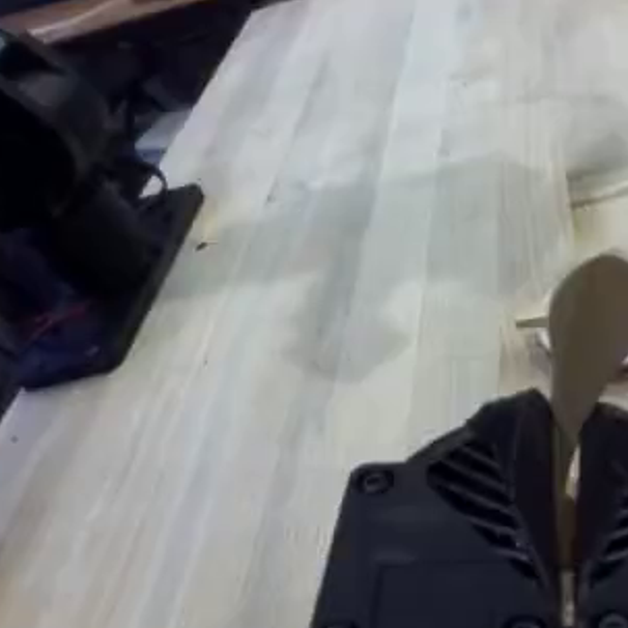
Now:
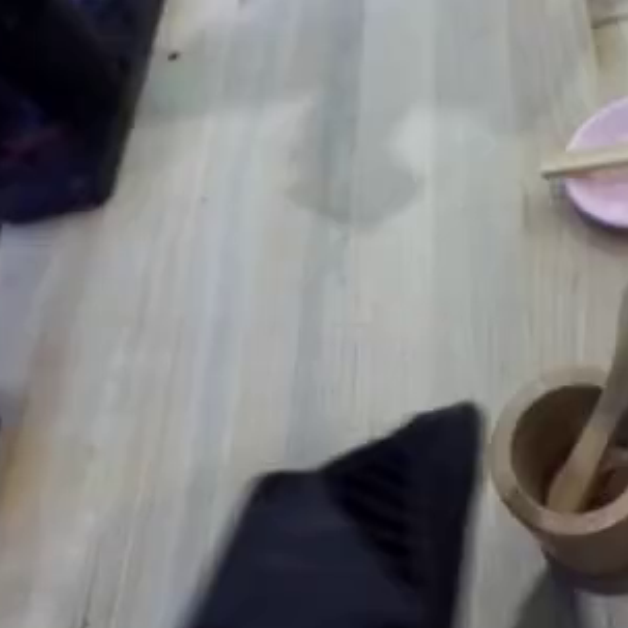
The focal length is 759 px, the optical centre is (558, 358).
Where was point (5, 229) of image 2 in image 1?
[19, 394]
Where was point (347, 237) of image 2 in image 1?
[332, 390]
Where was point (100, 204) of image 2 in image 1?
[111, 369]
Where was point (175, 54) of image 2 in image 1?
[203, 245]
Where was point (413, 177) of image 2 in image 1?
[400, 335]
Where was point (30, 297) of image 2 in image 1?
[26, 455]
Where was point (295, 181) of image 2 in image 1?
[291, 343]
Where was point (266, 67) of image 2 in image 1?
[280, 252]
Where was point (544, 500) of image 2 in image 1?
moved
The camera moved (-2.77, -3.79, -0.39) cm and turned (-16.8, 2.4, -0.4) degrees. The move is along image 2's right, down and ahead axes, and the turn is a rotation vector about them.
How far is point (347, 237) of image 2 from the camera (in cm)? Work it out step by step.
In image 1: (332, 390)
Lens distortion: small
With the camera's turn undone = (332, 390) rotated by (16.8, -2.4, 0.4) degrees = (289, 160)
Parallax in y = 160 − 237 = -77 px
Pixels from centre = 160 − 358 = -198 px
Depth = (focal length × move down − pixels from centre × move ahead) / parallax = (759 × (-3.79) − (-198) × (-0.39)) / (-77) = (-2876.61 − 77.22) / (-77) = -2953.83 / (-77) = 38.4 cm
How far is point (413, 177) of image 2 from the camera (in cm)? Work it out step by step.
In image 1: (400, 335)
Lens distortion: small
With the camera's turn undone = (400, 335) rotated by (16.8, -2.4, 0.4) degrees = (358, 101)
Parallax in y = 101 − 177 = -76 px
Pixels from centre = 101 − 358 = -257 px
Depth = (focal length × move down − pixels from centre × move ahead) / parallax = (759 × (-3.79) − (-257) × (-0.39)) / (-76) = (-2876.61 − 100.23) / (-76) = -2976.84 / (-76) = 39.2 cm
